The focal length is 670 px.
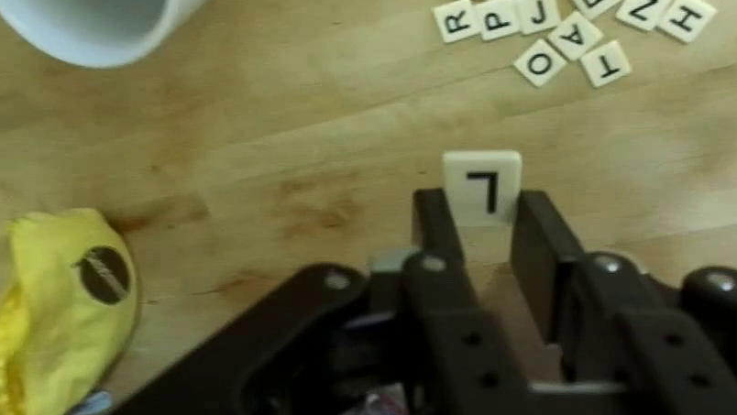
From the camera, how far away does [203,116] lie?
0.387m

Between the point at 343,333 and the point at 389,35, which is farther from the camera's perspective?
the point at 389,35

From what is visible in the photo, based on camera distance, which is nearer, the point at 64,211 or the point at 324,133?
the point at 324,133

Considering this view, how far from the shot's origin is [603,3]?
31.0 centimetres

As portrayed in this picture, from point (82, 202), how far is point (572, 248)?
381 mm

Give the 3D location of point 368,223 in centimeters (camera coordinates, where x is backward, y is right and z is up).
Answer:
(-41.1, 0.0, -1.0)

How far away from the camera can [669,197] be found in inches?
14.47

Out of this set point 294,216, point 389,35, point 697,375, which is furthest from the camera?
point 294,216

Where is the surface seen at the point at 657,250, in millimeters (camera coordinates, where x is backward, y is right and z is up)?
(-388, 164, -24)

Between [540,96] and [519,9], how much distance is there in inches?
1.95

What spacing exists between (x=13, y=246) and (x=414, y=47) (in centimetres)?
26.1

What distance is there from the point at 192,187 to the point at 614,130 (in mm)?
249

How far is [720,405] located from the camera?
0.279ft

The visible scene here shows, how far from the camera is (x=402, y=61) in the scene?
347 mm

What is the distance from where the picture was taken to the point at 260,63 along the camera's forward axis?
36.2cm

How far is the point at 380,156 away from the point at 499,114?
7.1 centimetres

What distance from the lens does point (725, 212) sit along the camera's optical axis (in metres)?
0.367

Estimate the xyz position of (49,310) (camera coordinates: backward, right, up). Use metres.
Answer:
(-0.424, -0.201, -0.064)

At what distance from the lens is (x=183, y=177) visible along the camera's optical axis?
1.361ft

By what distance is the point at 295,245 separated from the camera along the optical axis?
1.415ft

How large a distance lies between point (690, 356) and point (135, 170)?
0.378 metres

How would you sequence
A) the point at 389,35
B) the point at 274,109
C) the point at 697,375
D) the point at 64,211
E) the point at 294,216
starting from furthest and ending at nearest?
1. the point at 64,211
2. the point at 294,216
3. the point at 274,109
4. the point at 389,35
5. the point at 697,375

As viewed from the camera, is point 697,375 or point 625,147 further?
point 625,147
